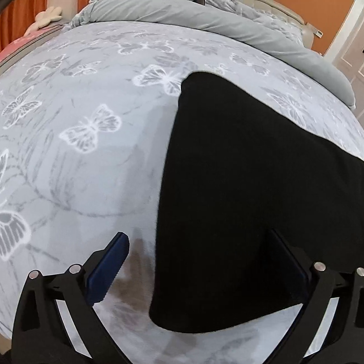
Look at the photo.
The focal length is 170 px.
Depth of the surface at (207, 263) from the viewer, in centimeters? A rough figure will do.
10
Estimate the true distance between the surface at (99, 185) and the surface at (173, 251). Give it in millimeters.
89
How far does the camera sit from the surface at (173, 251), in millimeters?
106
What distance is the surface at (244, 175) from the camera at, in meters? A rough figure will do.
0.13
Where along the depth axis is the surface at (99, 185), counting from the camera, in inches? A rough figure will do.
6
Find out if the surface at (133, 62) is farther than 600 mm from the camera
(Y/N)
N
